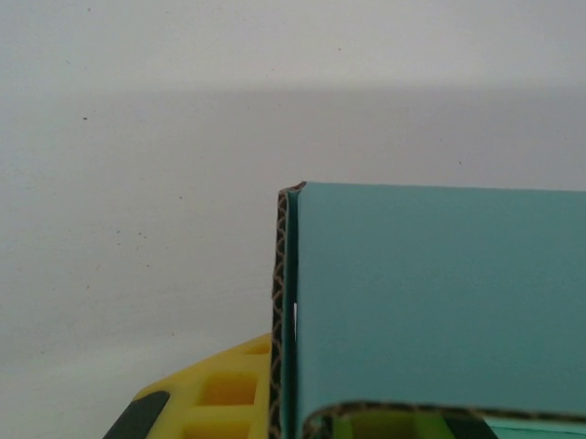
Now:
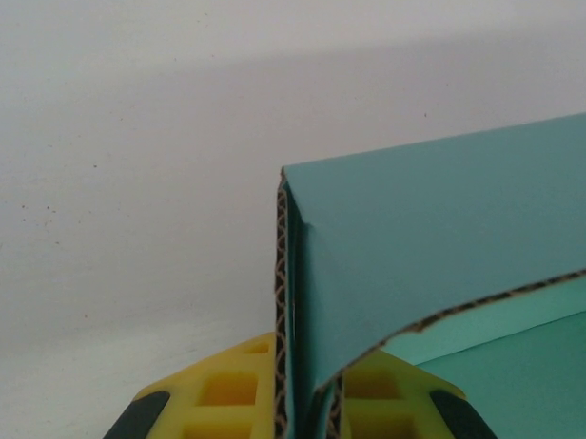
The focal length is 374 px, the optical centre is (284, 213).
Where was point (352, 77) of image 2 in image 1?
[392, 126]
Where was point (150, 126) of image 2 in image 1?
[223, 164]
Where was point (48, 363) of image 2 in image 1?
[136, 376]
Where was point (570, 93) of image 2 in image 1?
[574, 146]
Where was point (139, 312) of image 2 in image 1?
[216, 330]
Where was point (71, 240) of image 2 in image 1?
[156, 263]
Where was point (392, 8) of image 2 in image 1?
[422, 69]
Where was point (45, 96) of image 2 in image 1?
[133, 134]
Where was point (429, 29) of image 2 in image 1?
[453, 88]
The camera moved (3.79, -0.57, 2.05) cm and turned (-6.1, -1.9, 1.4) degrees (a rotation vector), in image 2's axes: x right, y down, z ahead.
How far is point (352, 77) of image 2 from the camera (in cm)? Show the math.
Match in image 1: (392, 126)
Lens distortion: small
Without the rotation = (392, 126) rotated by (6.1, 1.9, -1.4) degrees = (407, 79)
Parallax in x = 407 - 352 = 55 px
Pixels from centre = 407 - 284 = 123 px
Depth = (focal length * move right - pixels from centre * move ahead) / parallax = (374 * 3.79 - 123 * 2.05) / 55 = (1417.46 - 252.15) / 55 = 1165.31 / 55 = 21.2 cm
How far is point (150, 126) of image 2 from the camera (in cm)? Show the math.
Match in image 1: (223, 164)
Lens distortion: small
Without the rotation = (223, 164) rotated by (6.1, 1.9, -1.4) degrees = (233, 125)
Parallax in x = 233 - 150 = 83 px
Pixels from centre = 233 - 284 = -51 px
Depth = (focal length * move right - pixels from centre * move ahead) / parallax = (374 * 3.79 - (-51) * 2.05) / 83 = (1417.46 - (-104.55)) / 83 = 1522.01 / 83 = 18.3 cm
